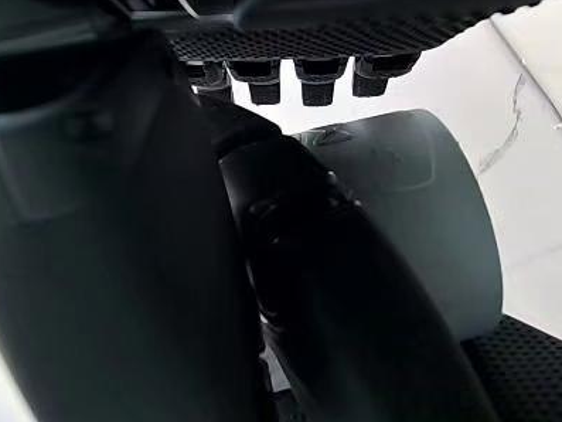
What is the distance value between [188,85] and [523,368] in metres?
0.082

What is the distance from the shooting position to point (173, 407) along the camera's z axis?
63mm

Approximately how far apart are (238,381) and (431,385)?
3.0 cm

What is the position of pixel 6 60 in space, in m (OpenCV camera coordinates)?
(-0.032, -0.018, 0.050)

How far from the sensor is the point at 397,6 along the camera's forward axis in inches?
2.36

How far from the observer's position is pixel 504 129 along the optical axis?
0.607m

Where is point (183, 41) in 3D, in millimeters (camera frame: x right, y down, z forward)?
(-18, -32, 78)

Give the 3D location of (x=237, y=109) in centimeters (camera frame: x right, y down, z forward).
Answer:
(-1.1, -2.5, 10.4)

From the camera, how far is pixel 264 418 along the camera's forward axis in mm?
77

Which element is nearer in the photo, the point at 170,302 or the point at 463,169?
the point at 170,302

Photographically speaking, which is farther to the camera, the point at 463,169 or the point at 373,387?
the point at 463,169

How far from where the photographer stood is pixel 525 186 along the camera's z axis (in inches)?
23.80

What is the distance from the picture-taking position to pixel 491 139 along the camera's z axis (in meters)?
0.616

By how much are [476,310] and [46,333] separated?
0.273 ft

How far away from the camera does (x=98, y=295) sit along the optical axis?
5.4 centimetres

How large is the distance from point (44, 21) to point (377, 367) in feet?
0.218

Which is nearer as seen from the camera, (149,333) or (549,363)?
(149,333)

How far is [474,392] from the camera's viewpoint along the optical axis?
71 millimetres

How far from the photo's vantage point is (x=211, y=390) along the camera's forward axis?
6.6cm

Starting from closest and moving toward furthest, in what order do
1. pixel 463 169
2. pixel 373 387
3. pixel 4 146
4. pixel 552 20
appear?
pixel 4 146, pixel 373 387, pixel 463 169, pixel 552 20

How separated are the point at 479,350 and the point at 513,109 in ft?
2.005

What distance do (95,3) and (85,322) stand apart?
1.55 inches

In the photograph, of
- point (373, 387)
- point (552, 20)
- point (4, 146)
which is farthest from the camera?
point (552, 20)
